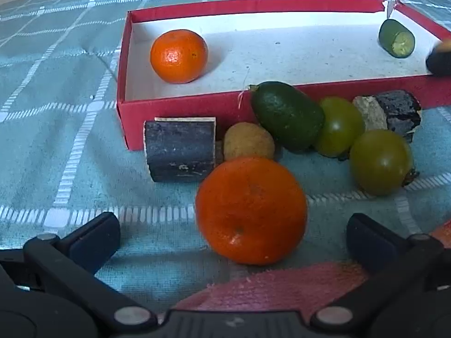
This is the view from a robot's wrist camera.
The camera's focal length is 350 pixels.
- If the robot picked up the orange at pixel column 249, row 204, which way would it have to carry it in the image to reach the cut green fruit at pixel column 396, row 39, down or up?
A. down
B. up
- B
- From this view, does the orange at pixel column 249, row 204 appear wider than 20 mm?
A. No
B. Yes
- B
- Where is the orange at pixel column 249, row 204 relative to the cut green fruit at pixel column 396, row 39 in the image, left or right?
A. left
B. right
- A
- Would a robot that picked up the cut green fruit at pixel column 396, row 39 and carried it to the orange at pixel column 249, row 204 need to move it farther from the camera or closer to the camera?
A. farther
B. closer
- B
